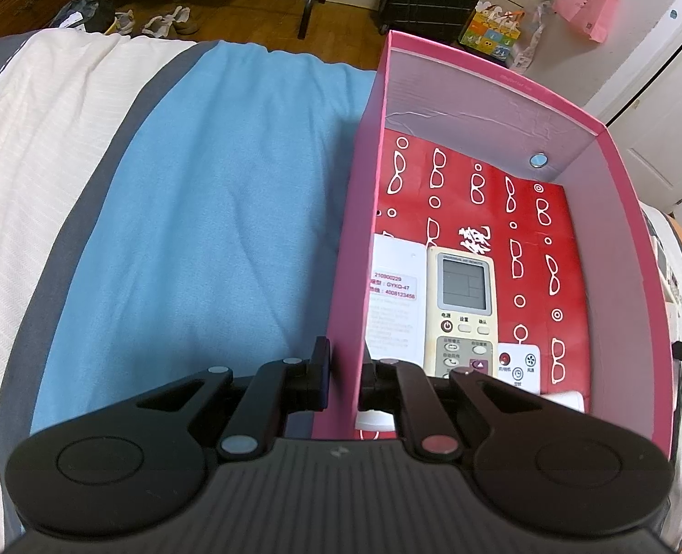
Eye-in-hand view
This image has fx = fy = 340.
<question>Next, the distance between the spot at pixel <471, 103> and the spot at pixel <351, 297>.
(A) 31.7 cm (B) 19.8 cm (C) 12.4 cm</question>
<answer>(B) 19.8 cm</answer>
<question>For this image, determine the depth of the spot at pixel <533, 40>.
(A) 114.4 cm (B) 71.9 cm (C) 182.2 cm</question>
<answer>(A) 114.4 cm</answer>
<question>Taking 10 cm as the threshold, is the spot at pixel <437, 136> beyond it from the camera?
(A) Yes (B) No</question>
<answer>(A) Yes</answer>
<question>Quick one: depth of the spot at pixel <471, 103>?
(A) 23.5 cm (B) 36.8 cm</question>
<answer>(A) 23.5 cm</answer>
<question>Which has more distance from the camera: the spot at pixel <311, 140> or the spot at pixel <351, 297>?
(A) the spot at pixel <311, 140> (B) the spot at pixel <351, 297></question>
<answer>(A) the spot at pixel <311, 140></answer>
<question>So how far away from us is the spot at pixel <126, 47> in this picture?
(A) 44.8 cm (B) 71.6 cm (C) 28.0 cm</question>
<answer>(C) 28.0 cm</answer>
<question>Depth estimate for the spot at pixel <267, 393>, please.
(A) 8.1 cm (B) 12.3 cm</question>
<answer>(A) 8.1 cm</answer>
